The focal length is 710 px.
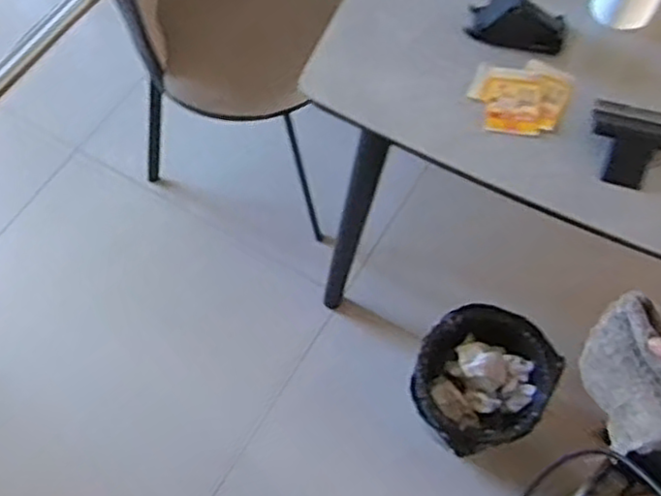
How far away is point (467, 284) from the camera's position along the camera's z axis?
5.160 ft

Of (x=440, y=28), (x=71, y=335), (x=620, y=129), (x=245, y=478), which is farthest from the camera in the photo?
(x=71, y=335)

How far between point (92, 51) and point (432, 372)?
115.2 cm

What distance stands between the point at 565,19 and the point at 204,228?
3.112 feet

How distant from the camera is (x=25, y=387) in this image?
157.2 centimetres

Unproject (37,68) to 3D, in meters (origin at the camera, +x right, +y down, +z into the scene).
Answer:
(-0.725, -0.445, 1.716)

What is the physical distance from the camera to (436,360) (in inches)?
51.61

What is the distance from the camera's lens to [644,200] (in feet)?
2.88

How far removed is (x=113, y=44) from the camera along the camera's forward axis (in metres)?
1.77

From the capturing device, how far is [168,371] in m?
1.57

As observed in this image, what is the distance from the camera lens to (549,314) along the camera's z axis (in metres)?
1.52

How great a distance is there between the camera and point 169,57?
1.28 m

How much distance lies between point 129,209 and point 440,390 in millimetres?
874

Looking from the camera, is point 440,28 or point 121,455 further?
point 121,455

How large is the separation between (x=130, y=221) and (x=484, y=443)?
38.09 inches

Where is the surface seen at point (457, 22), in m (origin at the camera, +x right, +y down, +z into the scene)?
(0.180, -0.319, 1.009)

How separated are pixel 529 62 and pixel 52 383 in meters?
1.21

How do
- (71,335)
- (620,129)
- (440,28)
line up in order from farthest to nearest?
(71,335)
(440,28)
(620,129)

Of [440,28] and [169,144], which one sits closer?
[440,28]

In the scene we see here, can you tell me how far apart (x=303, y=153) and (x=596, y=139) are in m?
0.70

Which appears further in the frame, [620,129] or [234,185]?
[234,185]

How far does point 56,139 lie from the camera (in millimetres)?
1711

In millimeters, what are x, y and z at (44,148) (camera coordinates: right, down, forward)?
(-706, -245, 1714)
